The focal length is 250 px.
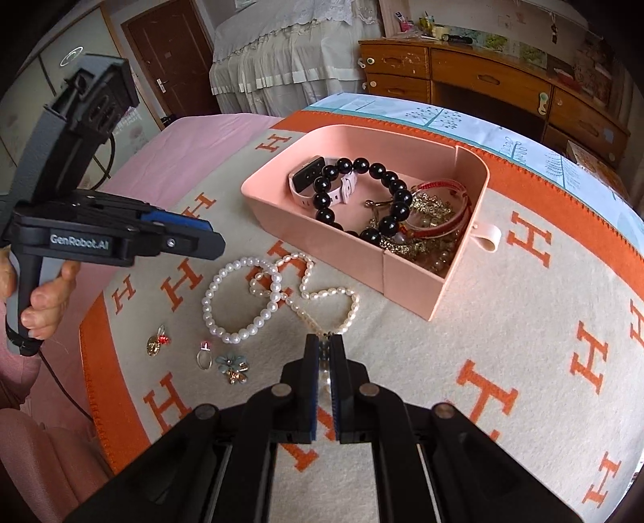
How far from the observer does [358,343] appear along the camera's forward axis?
0.149m

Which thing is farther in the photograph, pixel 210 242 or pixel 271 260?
pixel 271 260

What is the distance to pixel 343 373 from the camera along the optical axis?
8.9cm

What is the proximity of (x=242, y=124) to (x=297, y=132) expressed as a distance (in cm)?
60.7

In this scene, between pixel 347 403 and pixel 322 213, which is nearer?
pixel 347 403

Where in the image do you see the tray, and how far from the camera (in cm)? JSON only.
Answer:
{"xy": [407, 290], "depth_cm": 13.4}

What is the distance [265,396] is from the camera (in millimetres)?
76

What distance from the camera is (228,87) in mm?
1451

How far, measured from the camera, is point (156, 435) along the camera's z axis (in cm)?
13.7

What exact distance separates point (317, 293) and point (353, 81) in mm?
1301

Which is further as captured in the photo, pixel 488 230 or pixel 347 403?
pixel 488 230

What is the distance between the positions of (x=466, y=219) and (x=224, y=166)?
0.330m

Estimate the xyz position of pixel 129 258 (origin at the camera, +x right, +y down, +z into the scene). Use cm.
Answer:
(-9.1, -0.9, 8.9)

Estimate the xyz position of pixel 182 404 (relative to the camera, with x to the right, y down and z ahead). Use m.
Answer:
(-0.108, 0.098, 0.149)

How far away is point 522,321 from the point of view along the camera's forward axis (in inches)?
4.96

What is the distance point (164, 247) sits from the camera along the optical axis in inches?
4.86

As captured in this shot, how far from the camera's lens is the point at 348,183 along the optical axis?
8.09 inches

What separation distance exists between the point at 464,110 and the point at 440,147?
43.59 inches

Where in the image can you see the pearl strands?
(226, 322)
